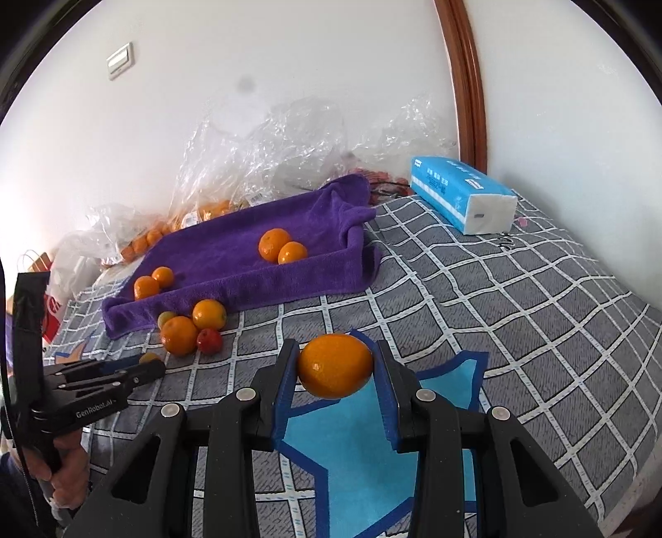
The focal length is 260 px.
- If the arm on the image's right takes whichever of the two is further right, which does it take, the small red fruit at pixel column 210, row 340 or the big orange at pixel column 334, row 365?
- the big orange
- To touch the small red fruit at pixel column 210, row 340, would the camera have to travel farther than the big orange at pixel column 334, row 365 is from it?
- yes
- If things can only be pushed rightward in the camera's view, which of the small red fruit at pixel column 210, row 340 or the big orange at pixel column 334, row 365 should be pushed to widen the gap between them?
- the big orange
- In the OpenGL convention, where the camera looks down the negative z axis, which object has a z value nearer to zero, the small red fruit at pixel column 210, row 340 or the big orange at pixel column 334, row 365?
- the big orange
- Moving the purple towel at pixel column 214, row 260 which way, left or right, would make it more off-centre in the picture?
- left
